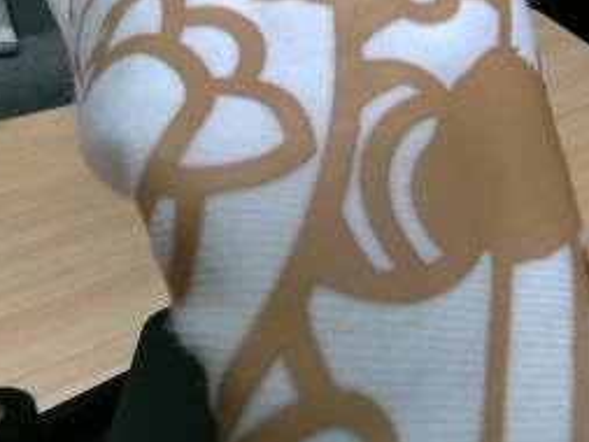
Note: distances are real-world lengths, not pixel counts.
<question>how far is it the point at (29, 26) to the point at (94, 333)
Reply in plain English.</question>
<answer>Somewhere around 157.0cm.</answer>
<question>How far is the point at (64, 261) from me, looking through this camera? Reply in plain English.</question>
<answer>About 26.1cm.</answer>
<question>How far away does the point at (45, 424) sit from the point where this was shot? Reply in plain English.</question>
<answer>It's 7.2cm away.</answer>
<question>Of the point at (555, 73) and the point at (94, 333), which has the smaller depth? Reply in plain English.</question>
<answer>The point at (94, 333) is closer.</answer>
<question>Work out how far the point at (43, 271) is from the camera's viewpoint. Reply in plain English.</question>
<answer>Its depth is about 25.8cm.</answer>
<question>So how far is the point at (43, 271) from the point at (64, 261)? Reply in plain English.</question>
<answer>roughly 1.0cm</answer>
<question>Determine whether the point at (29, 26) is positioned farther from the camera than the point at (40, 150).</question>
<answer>yep</answer>
